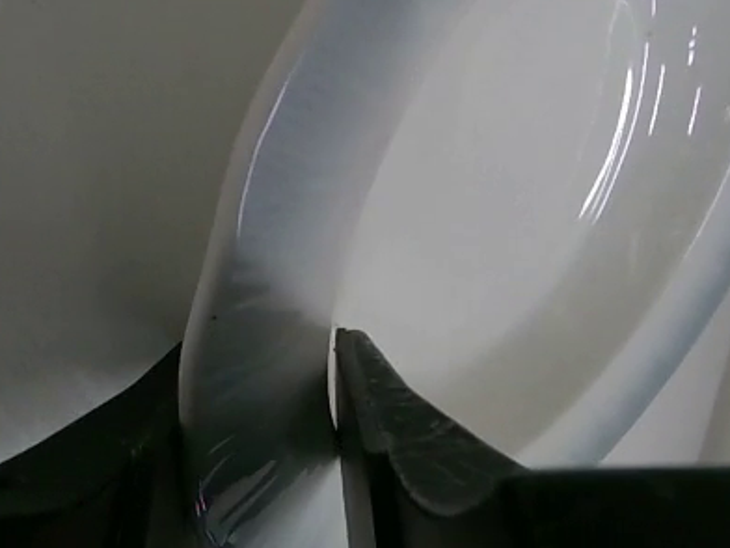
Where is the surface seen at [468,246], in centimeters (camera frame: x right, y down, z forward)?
(2.5, -0.7, 18.1)

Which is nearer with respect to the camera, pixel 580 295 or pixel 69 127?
pixel 69 127

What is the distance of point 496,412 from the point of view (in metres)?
0.208

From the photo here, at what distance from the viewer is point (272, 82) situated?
9.5 cm

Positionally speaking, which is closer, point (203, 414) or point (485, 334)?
point (203, 414)

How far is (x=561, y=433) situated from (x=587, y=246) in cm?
5.4

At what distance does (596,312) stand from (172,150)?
0.477 feet

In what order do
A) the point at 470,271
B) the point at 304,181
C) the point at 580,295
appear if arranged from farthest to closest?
the point at 580,295 → the point at 470,271 → the point at 304,181

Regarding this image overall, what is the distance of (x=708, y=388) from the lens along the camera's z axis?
1.600ft

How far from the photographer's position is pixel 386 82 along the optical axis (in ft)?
0.343

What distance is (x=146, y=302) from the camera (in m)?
0.130

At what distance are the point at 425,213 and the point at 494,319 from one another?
53mm

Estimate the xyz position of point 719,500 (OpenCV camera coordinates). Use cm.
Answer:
(1.6, 1.0, 3.5)

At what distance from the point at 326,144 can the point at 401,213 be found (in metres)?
0.058

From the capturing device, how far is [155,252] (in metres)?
0.126

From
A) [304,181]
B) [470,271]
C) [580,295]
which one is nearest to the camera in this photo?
[304,181]

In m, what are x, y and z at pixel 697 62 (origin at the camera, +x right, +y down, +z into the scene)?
(0.085, -0.054, 0.193)

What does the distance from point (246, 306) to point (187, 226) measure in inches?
1.19

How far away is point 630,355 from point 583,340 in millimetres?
16

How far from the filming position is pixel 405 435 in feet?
0.295

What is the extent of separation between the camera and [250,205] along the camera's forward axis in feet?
0.321

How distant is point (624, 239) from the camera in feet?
0.711

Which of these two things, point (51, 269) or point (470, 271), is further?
point (470, 271)
